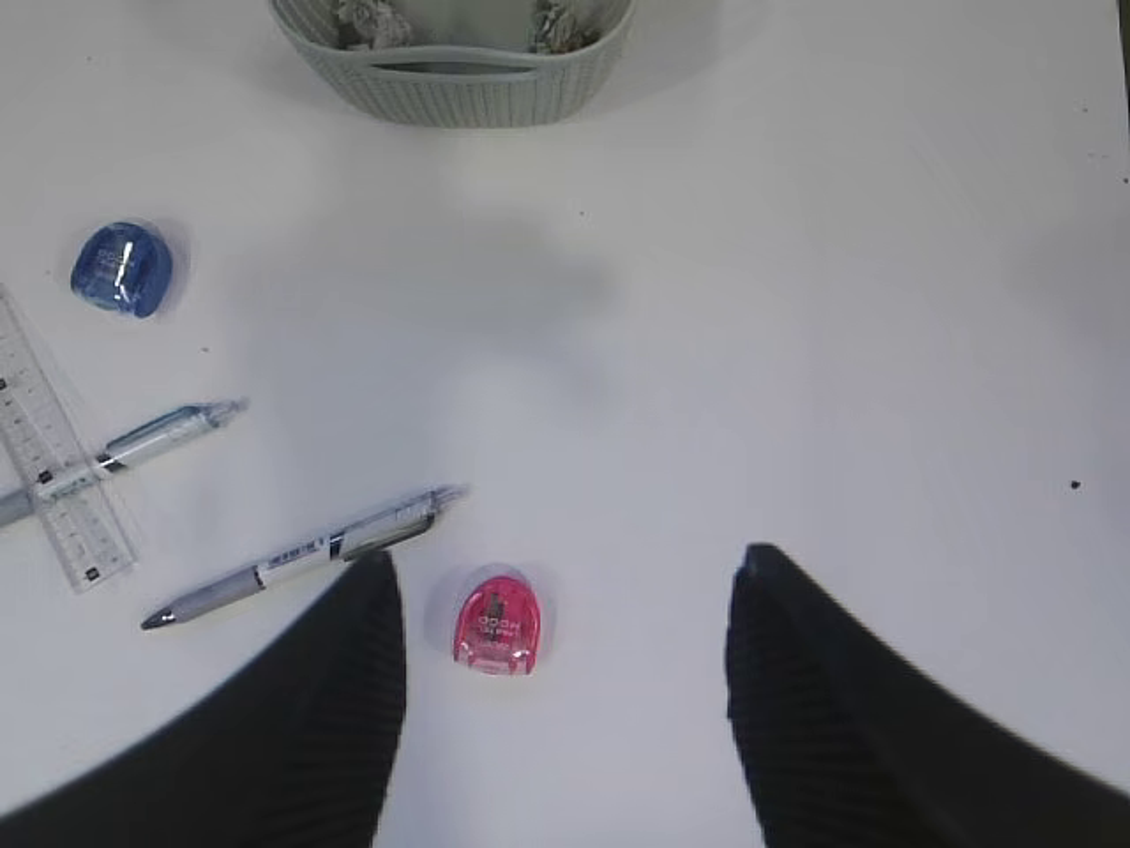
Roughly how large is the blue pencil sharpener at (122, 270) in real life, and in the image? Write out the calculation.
Real span: about 4.0 cm
Opposite edges: (110, 309), (138, 225)
Span in the image = sqrt((138 - 110)^2 + (309 - 225)^2) = 89 px
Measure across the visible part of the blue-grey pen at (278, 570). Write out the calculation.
Real span: about 14.7 cm
Opposite edges: (141, 626), (457, 499)
Span in the image = sqrt((457 - 141)^2 + (626 - 499)^2) = 341 px
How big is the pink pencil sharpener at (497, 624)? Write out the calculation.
Real span: about 4.1 cm
Opposite edges: (497, 576), (497, 673)
Span in the image = 673 - 576 = 97 px
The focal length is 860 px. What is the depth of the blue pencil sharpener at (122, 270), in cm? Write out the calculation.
Distance from the camera = focal length * real span / span in the image = 860 * 4.0 / 89 = 38.7 cm
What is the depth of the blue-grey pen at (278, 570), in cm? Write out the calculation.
Distance from the camera = focal length * real span / span in the image = 860 * 14.7 / 341 = 37.1 cm
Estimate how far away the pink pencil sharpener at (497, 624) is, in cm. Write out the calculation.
Distance from the camera = focal length * real span / span in the image = 860 * 4.1 / 97 = 36.4 cm
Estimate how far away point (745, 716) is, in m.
0.110
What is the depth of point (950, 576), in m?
0.402
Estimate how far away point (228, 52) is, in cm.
43.0
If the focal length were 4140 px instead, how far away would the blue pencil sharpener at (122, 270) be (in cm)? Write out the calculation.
Distance from the camera = focal length * real span / span in the image = 4140 * 4.0 / 89 = 186.1 cm
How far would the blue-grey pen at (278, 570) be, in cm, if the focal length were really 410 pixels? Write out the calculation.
Distance from the camera = focal length * real span / span in the image = 410 * 14.7 / 341 = 17.7 cm
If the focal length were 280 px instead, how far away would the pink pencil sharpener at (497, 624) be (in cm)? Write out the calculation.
Distance from the camera = focal length * real span / span in the image = 280 * 4.1 / 97 = 11.8 cm
